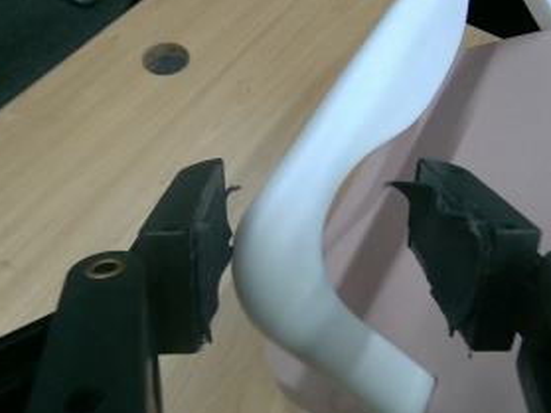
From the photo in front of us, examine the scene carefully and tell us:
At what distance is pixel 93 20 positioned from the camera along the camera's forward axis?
1438mm

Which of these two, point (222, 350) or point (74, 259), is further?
point (74, 259)

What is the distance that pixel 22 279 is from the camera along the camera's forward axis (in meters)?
0.343

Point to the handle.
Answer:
[348, 165]

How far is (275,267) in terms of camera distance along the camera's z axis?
0.106 meters

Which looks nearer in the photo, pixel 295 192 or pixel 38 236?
pixel 295 192

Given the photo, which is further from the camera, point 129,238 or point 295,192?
point 129,238

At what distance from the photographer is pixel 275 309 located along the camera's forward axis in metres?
0.114

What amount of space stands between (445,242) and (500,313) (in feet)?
0.061

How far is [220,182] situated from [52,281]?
11.58 inches

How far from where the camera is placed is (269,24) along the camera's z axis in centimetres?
48.9

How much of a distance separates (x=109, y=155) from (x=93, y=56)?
0.430 ft

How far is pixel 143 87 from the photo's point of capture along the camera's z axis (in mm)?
441

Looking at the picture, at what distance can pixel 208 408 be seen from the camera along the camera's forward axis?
11.83 inches

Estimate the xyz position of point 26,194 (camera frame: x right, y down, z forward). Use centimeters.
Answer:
(-21.6, -1.0, 37.9)

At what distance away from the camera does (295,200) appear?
97 mm

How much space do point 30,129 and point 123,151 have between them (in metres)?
0.093

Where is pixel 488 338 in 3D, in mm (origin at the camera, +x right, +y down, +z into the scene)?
(43, 26, 84)
